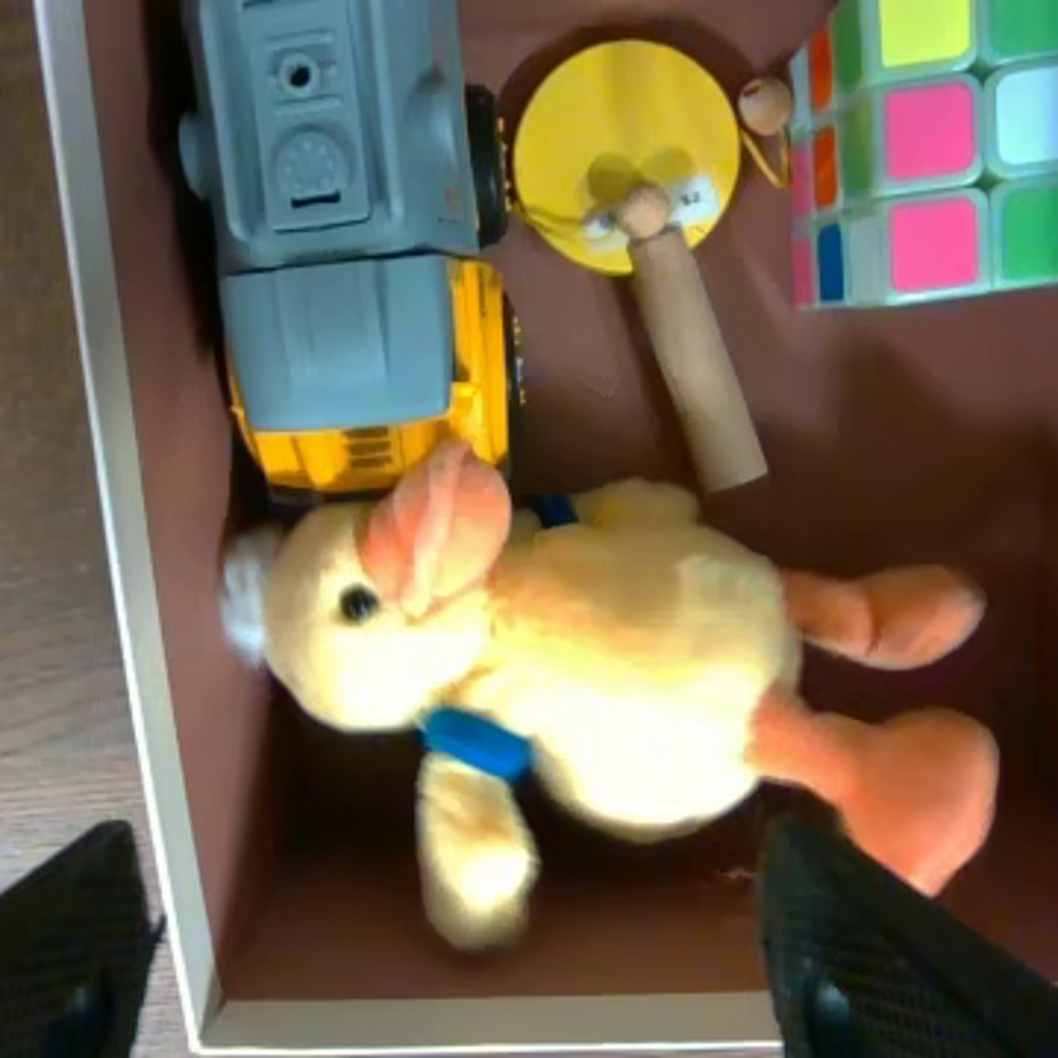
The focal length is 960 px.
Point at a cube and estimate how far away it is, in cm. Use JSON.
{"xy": [1038, 92], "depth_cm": 16.3}
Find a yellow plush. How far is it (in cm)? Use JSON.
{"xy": [609, 630], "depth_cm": 18.9}
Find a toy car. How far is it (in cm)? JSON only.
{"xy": [339, 133], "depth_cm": 16.0}
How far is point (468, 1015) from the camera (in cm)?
17.2
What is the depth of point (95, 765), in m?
0.261
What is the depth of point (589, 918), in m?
0.199
